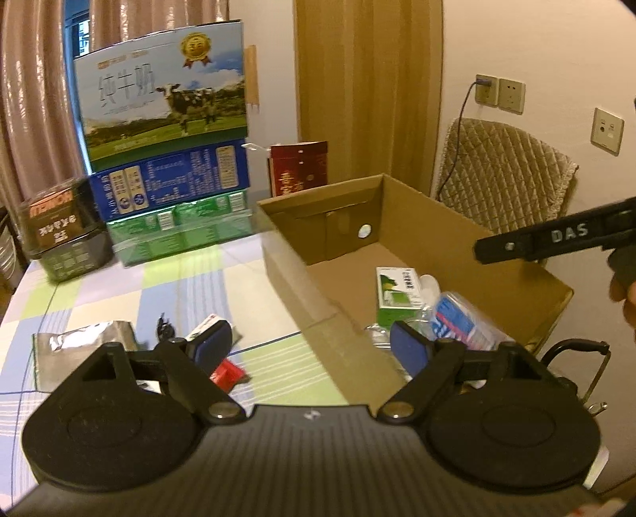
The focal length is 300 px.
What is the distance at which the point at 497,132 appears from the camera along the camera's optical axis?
0.636 meters

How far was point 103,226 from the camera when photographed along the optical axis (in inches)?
17.47

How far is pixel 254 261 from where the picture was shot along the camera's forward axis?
1.608 feet

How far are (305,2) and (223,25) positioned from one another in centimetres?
32.0

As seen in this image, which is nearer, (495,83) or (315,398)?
(315,398)

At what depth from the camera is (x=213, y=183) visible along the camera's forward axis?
47.4cm

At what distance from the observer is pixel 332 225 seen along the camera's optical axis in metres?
0.456

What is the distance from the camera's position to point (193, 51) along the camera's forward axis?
33.3cm

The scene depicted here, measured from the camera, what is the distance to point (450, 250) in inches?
14.58

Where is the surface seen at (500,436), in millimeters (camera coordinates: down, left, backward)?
(38, -39, -46)

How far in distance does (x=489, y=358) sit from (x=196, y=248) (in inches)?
20.41

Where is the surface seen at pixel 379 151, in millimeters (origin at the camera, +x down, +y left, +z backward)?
(-308, -184, -821)

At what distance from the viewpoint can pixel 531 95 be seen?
52.7 centimetres

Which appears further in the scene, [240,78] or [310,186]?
[310,186]

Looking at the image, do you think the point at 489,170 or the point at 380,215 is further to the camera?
the point at 489,170

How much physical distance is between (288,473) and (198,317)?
0.378 m

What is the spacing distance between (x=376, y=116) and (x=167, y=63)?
0.583 metres

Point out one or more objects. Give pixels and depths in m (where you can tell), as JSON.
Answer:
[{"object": "black cable", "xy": [165, 332]}, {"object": "open cardboard box", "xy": [469, 235], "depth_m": 0.330}, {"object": "silver foil pack", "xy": [80, 338], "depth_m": 0.269}, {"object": "red box", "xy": [298, 167], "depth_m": 0.494}, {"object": "checked tablecloth", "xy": [199, 278], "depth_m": 0.455}, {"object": "blue-labelled floss pick box", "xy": [457, 322], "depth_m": 0.280}]
